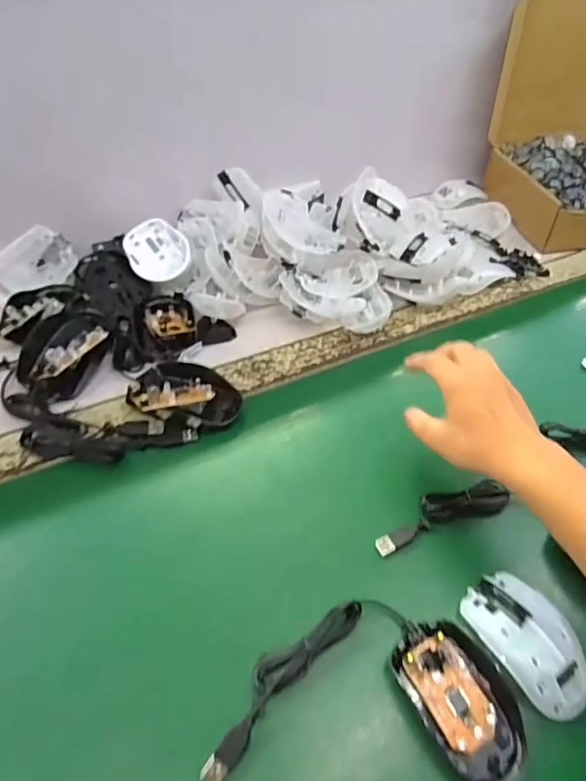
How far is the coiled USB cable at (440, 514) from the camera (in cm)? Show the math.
Edges: (374, 544), (509, 492)
Physical size ≈ 12.4 cm
Size in the image = sqrt((509 - 374)^2 + (544 - 492)^2) = 145 px
Focal length ≈ 490 px
Distance = focal length * physical size / size in the image = 490 * 12.4 / 145 = 41.9 cm
